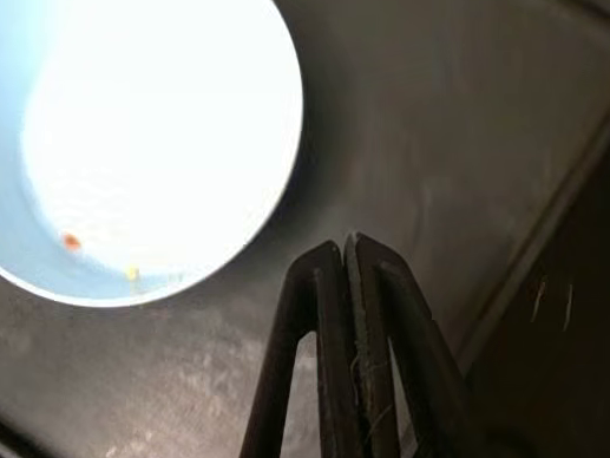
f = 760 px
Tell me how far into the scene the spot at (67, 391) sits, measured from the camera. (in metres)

~0.272 m

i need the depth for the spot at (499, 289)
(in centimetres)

~27.1 cm

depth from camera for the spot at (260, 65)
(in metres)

~0.267 m

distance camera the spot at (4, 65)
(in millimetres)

~272 mm

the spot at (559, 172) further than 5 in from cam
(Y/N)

Y

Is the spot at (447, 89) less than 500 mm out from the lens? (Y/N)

Y

